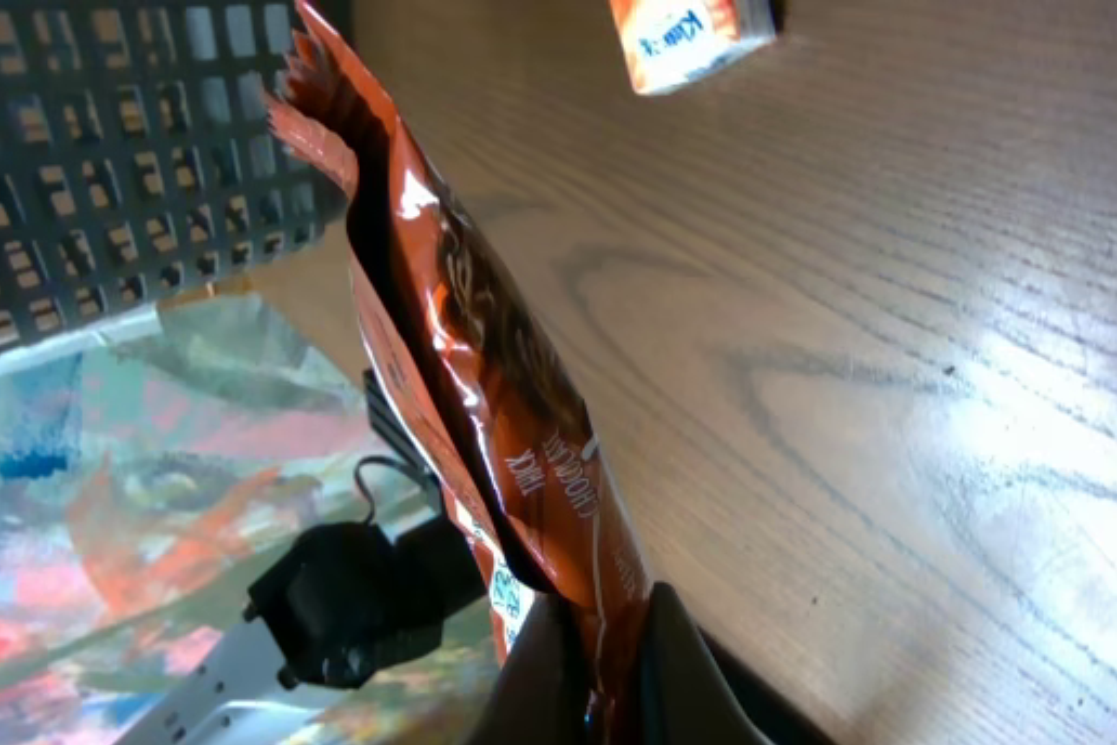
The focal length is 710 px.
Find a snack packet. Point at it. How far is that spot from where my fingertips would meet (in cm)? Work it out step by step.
Where the fingertips would meet: at (594, 645), depth: about 9.5 cm
Snack packet: at (685, 35), depth: about 22.9 cm
Forward = object depth - fingertip depth = 22.9 - 9.5 = 13.4 cm
Right of the fingertips: about 3.0 cm
Down from the fingertips: about -15.0 cm
Total distance = sqrt(forward^2 + right^2 + down^2) = sqrt(13.4^2 + 3.0^2 + (-15.0)^2) = 20.3 cm
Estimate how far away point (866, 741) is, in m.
0.317
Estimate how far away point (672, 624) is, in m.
0.080
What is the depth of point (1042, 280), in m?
0.200
